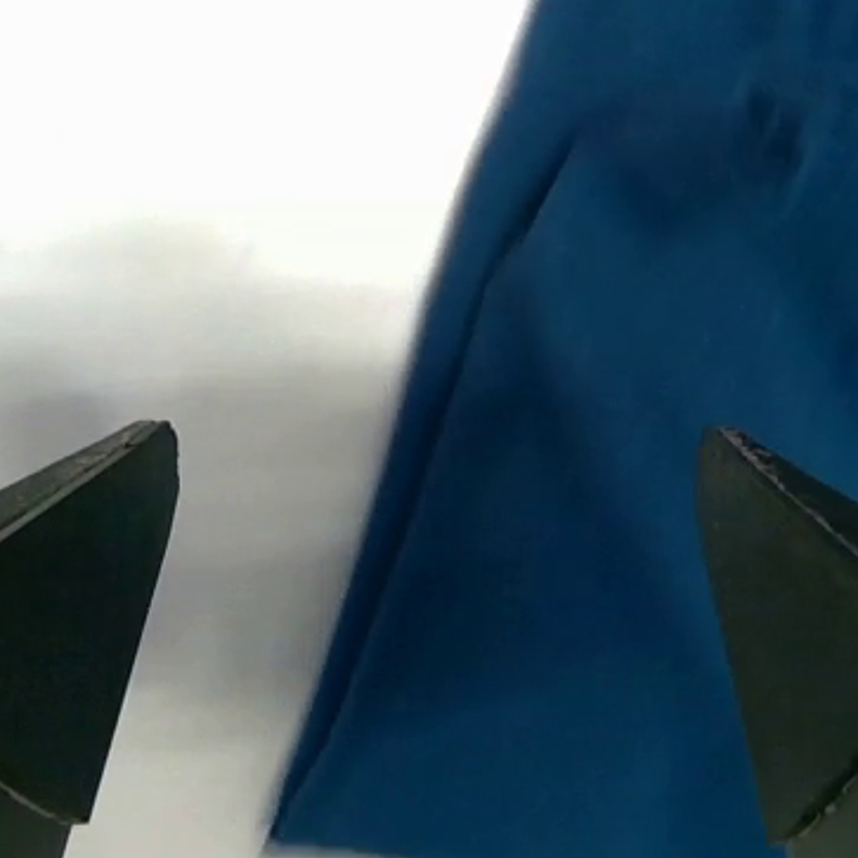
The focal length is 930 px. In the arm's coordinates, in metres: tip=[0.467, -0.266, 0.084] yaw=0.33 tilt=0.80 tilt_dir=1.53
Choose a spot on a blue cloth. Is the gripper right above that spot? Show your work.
Blue cloth: at (790, 336)
Going straight down, the gripper lands at: (341, 377)
Gap right in the picture: about 0.111 m
Gap up in the picture: about 0.005 m
Picture right, in the arm's axes = (cos(yaw), sin(yaw)) = (cos(0.33), sin(0.33)) = (0.946, 0.324)
Picture up, in the arm's axes = (-sin(yaw), cos(yaw)) = (-0.324, 0.946)
Move = gap right * picture right + gap up * picture up = 0.111 * (0.946, 0.324) + 0.005 * (-0.324, 0.946) = (0.103, 0.041) m
Target = tip + move = (0.467, -0.266) + (0.103, 0.041) = (0.570, -0.225) m
Distance to move = sqrt(0.103^2 + 0.041^2) = 0.111 m
Lined up (within 0.02 m)? 0.111 >= 0.02, so no
